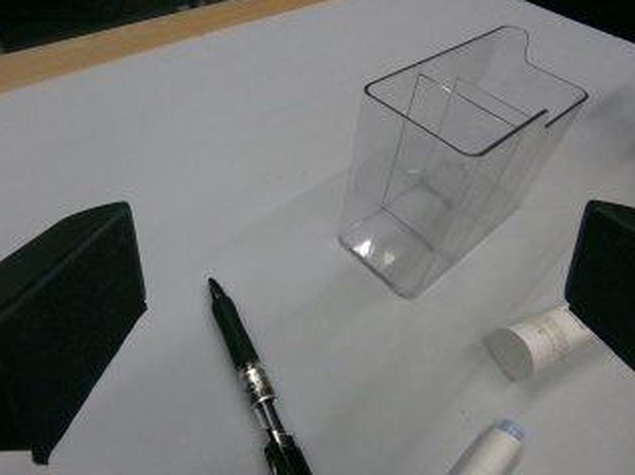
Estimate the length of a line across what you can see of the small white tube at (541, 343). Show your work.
True size ~ 2.2 cm
Edges: (528, 320), (553, 363)
Size in pixels = sqrt((553 - 528)**2 + (363 - 320)**2) = 50 px
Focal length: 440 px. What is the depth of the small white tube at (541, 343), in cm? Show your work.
Distance from the camera = focal length * true size / size in pixels = 440 * 2.2 / 50 = 19.4 cm
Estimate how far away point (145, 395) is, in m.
0.198
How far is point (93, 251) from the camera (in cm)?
7.0
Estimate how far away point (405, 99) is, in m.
0.215
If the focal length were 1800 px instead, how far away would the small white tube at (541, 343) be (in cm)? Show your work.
Distance from the camera = focal length * true size / size in pixels = 1800 * 2.2 / 50 = 79.2 cm
